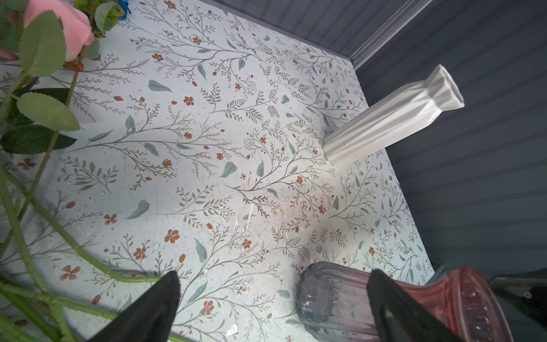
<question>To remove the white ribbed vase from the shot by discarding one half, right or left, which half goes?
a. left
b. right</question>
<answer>b</answer>
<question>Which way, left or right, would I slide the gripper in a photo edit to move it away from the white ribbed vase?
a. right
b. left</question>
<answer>b</answer>
